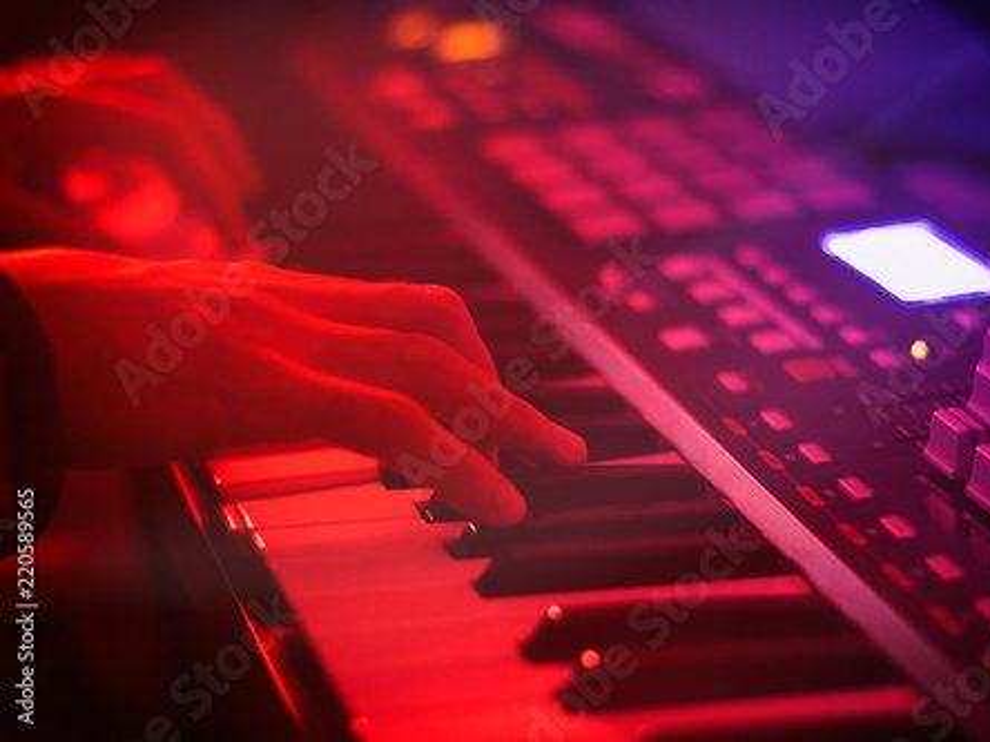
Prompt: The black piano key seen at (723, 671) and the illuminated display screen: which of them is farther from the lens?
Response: The illuminated display screen

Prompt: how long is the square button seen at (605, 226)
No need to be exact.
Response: 2 centimetres

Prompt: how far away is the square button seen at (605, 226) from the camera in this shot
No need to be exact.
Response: 59 centimetres

